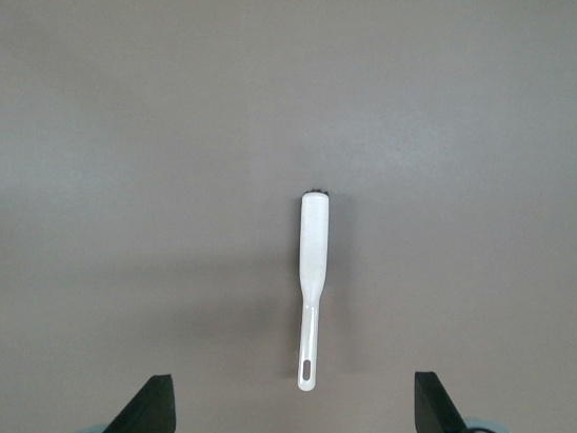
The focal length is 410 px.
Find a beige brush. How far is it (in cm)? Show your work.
Position in the image: (313, 261)
Opposite edges: (310, 390), (315, 192)
Apparent size = √((315 − 310)² + (390 − 192)²) = 198 px
True size ≈ 29.1 cm
Depth = focal length × true size ÷ apparent size = 410 × 29.1 ÷ 198 = 60.3 cm
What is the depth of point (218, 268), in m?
0.634
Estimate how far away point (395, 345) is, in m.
0.639
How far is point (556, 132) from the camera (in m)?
0.603
